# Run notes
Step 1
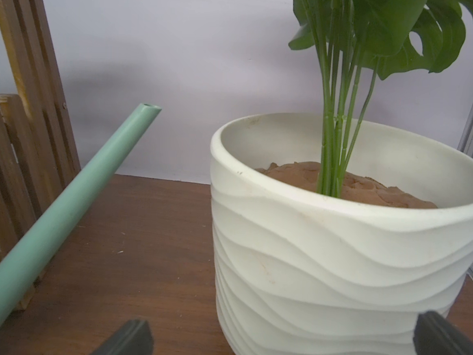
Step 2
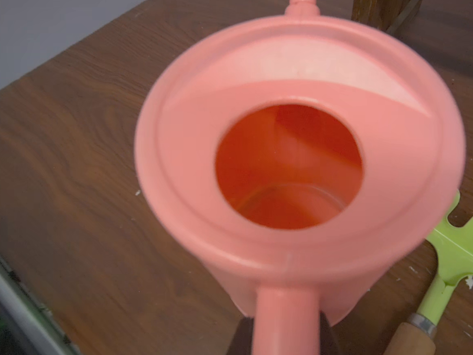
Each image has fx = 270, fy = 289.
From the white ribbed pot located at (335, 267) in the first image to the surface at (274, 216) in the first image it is 37 mm.
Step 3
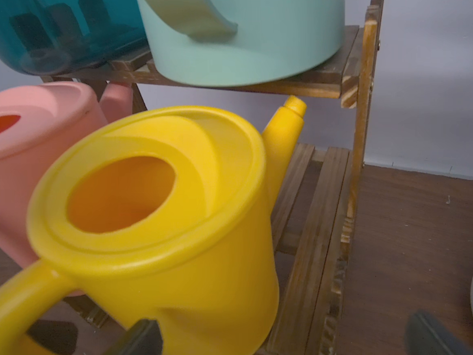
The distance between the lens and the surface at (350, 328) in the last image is 304 mm.
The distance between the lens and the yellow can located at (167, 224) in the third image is 106 mm.
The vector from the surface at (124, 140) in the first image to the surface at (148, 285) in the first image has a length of 172 mm.
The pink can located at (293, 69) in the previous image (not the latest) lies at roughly 86 mm from the camera.
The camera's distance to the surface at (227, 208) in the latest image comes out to 104 mm.
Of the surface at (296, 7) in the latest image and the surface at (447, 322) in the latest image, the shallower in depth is the surface at (296, 7) in the latest image.
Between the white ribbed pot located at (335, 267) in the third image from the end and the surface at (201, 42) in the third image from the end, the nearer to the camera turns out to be the white ribbed pot located at (335, 267) in the third image from the end.
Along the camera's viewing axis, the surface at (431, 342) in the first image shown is 77 mm out.
